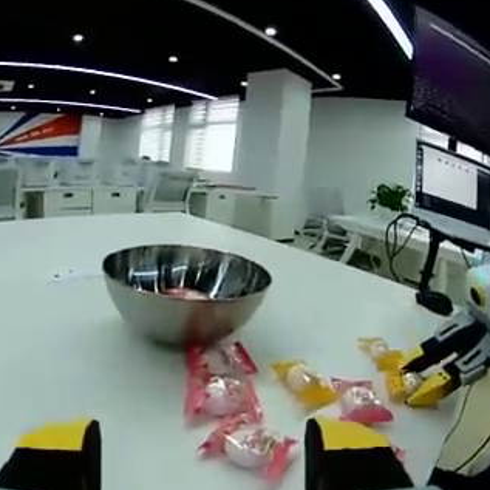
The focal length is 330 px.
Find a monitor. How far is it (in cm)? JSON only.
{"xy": [452, 183], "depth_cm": 78.8}
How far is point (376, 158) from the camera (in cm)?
424.3
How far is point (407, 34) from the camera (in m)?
1.961
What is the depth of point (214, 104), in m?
5.507
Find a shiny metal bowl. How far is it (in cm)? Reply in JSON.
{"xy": [204, 311], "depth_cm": 30.7}
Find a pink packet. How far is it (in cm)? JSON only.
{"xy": [249, 445], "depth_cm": 21.3}
